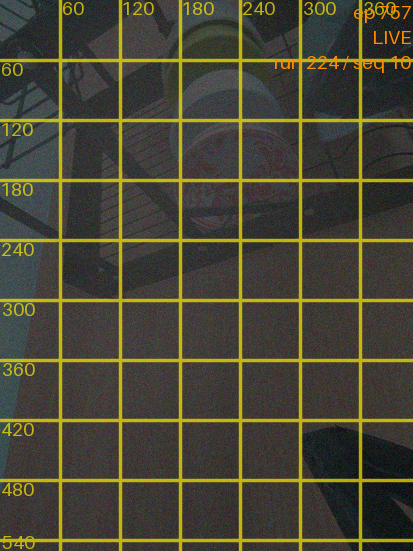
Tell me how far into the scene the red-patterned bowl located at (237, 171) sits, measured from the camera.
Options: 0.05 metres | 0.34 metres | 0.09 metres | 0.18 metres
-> 0.34 metres
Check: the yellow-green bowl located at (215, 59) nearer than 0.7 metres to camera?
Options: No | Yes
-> Yes
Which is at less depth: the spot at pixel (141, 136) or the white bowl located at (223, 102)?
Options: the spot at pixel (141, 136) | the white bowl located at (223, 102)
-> the white bowl located at (223, 102)
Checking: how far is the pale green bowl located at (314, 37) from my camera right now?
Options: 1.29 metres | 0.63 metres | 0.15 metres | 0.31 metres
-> 0.31 metres
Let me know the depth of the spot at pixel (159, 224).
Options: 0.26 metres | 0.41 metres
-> 0.41 metres
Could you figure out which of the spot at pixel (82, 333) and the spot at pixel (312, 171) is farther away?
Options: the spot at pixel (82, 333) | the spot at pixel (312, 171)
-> the spot at pixel (82, 333)
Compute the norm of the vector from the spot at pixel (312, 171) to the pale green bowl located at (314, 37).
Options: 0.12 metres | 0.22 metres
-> 0.12 metres
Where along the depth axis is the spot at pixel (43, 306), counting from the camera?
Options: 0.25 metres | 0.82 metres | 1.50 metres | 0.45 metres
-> 0.45 metres
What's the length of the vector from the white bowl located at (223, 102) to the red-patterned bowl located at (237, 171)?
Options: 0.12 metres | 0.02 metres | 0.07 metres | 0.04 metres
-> 0.07 metres
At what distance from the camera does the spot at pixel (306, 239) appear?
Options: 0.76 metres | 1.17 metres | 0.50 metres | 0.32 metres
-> 0.32 metres
